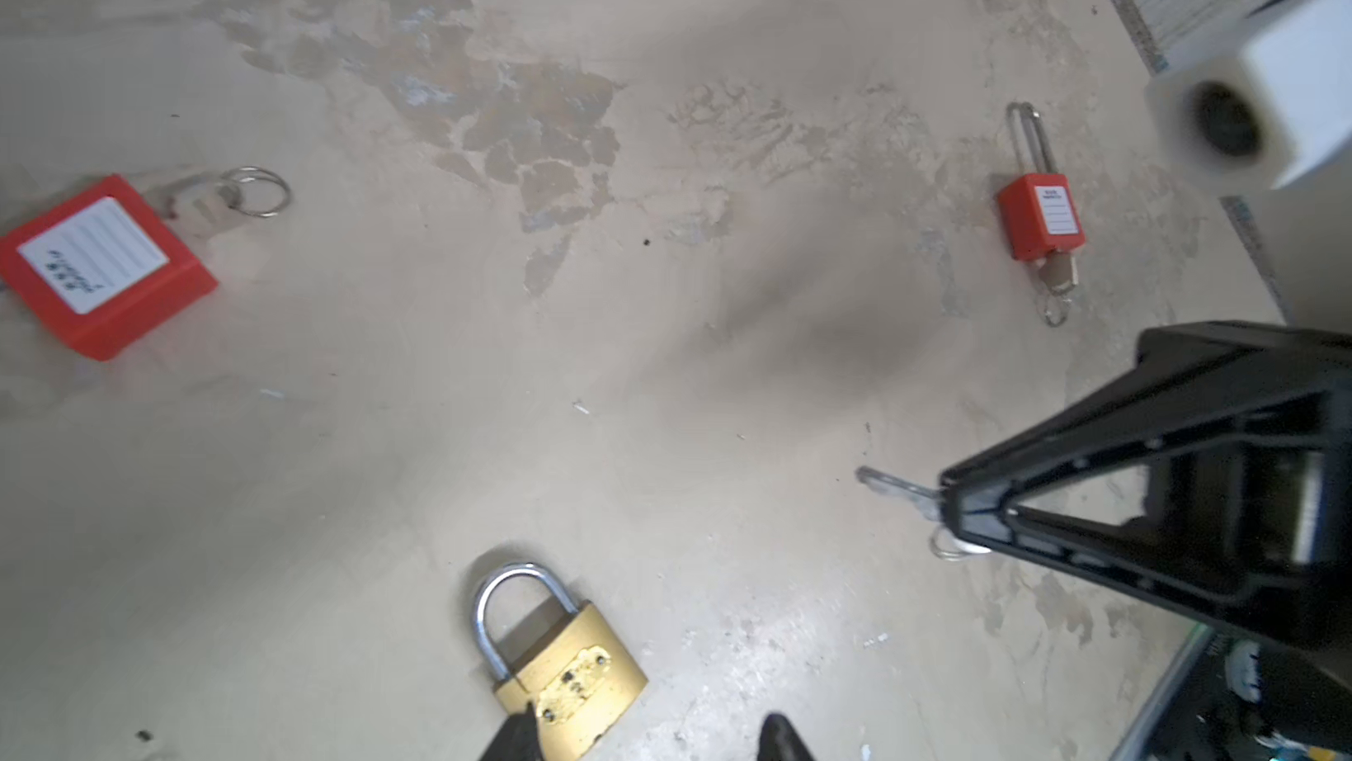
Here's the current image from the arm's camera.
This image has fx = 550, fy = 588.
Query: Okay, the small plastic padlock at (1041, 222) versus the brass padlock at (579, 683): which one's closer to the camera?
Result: brass padlock
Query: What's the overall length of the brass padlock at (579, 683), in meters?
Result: 0.07
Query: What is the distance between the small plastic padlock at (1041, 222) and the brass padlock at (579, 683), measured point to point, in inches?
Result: 14
